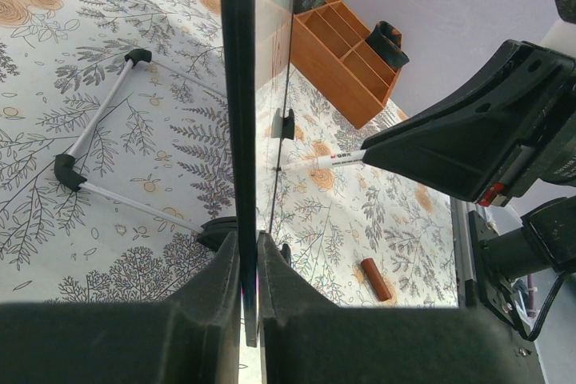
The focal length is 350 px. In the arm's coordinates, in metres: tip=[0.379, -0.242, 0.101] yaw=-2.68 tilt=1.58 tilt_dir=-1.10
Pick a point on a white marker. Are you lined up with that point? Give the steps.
White marker: pixel (352, 158)
Spot straight below the gripper: (170, 310)
Offset right in the picture ≈ 0.090 m
Offset up in the picture ≈ 0.107 m
Picture right, in the arm's axes = (cos(yaw), sin(yaw)) = (cos(-2.68), sin(-2.68)) = (-0.895, -0.445)
Picture up, in the arm's axes = (-sin(yaw), cos(yaw)) = (0.445, -0.895)
Move = offset right × picture right + offset up × picture up = 0.090 × (-0.895, -0.445) + 0.107 × (0.445, -0.895) = (-0.033, -0.136) m
Target = tip + move = (0.379, -0.242) + (-0.033, -0.136) = (0.346, -0.378) m
Length of the move = √((-0.033)² + (-0.136)²) = 0.140 m
Lined up (within 0.02 m)? 0.140 ≥ 0.02, so no
